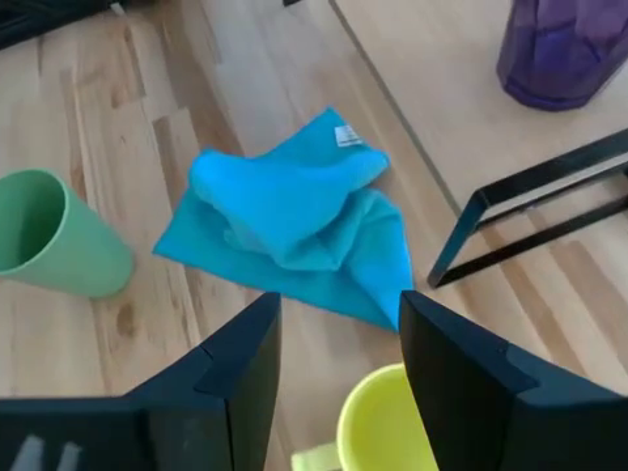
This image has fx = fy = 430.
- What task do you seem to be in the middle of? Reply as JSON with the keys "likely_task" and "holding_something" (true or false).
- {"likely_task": "reaching down towards items on a wooden surface, perhaps to pick one up or tidy them", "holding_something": false}
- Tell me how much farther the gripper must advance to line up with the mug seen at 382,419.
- About 12.3 cm
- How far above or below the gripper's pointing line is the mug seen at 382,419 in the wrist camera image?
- Down: 15.5 cm
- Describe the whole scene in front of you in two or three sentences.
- A crumpled bright blue cloth with a small white tag lies on a light wooden surface, with a pale green cup to its left and a yellow mug near your open black gripper. To the right are a black metal frame and, above it, a translucent purple container. Part of a black object shows at the top left.
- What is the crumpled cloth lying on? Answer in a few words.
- On the wooden surface
